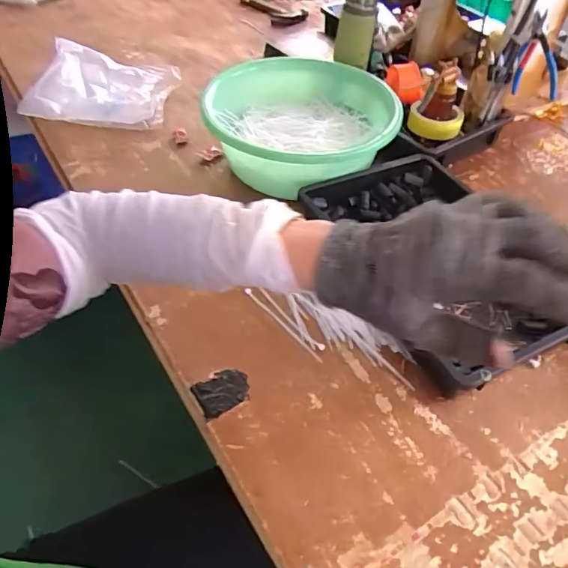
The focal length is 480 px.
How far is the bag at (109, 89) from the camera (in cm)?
92.0
